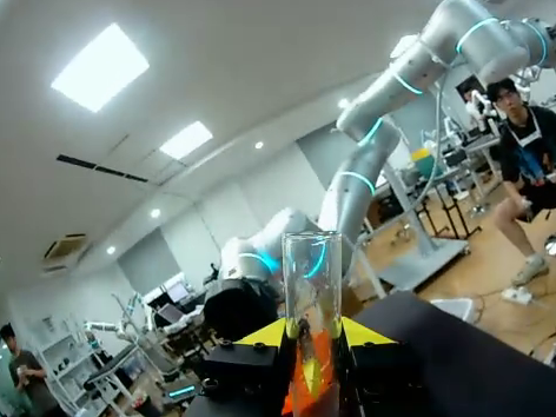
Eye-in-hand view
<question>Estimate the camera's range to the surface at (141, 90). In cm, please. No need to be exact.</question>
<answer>171 cm</answer>
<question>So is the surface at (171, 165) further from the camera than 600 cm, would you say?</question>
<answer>No</answer>
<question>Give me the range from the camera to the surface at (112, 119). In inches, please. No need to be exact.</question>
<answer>69 in</answer>
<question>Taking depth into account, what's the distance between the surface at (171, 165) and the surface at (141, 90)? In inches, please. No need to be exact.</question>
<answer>68 in</answer>
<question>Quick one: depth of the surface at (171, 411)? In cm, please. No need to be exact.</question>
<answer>185 cm</answer>
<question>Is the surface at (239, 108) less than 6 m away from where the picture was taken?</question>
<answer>Yes</answer>
